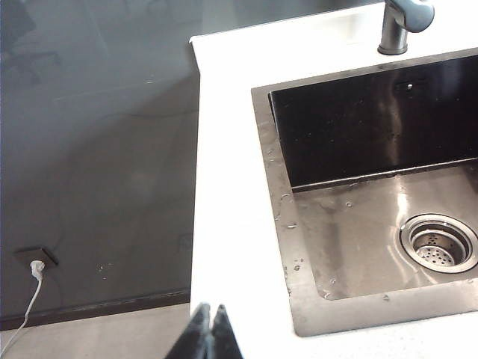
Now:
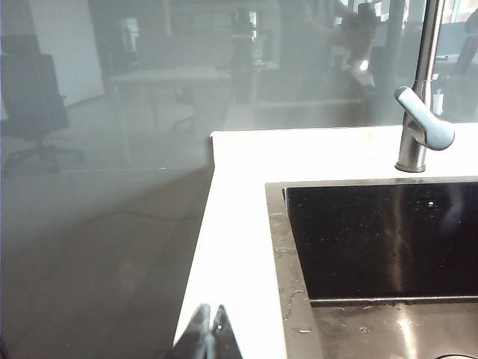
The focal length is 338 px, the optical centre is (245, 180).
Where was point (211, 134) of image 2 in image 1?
[191, 40]
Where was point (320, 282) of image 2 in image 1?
[309, 170]
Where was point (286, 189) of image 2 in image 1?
[271, 93]
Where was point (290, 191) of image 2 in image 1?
[276, 95]
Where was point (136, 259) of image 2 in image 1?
[145, 170]
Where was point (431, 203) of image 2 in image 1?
[410, 86]
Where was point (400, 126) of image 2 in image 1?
[383, 3]
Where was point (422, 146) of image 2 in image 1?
[403, 28]
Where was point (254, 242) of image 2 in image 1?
[246, 154]
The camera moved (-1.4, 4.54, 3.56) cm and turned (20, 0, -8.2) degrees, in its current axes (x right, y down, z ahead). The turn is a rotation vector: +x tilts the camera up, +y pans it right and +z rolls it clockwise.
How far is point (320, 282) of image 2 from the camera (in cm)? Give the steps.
Match in image 1: (309, 170)
Lens distortion: small
With the camera's turn undone = (309, 170) rotated by (-20, 0, 8.2) degrees = (305, 302)
Disparity in y = 302 - 282 = 20 px
Pixels from centre = 302 - 180 = 122 px
Depth = (focal length * move down - pixels from centre * move ahead) / disparity = (338 * 4.54 - 122 * 3.56) / 20 = (1534.52 - 434.32) / 20 = 1100.2 / 20 = 55.0 cm
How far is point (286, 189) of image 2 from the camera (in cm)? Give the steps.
Match in image 1: (271, 93)
Lens distortion: small
With the camera's turn undone = (271, 93) rotated by (-20, 0, 8.2) degrees = (274, 217)
Disparity in y = 217 - 189 = 28 px
Pixels from centre = 217 - 180 = 37 px
Depth = (focal length * move down - pixels from centre * move ahead) / disparity = (338 * 4.54 - 37 * 3.56) / 28 = (1534.52 - 131.72) / 28 = 1402.8 / 28 = 50.1 cm
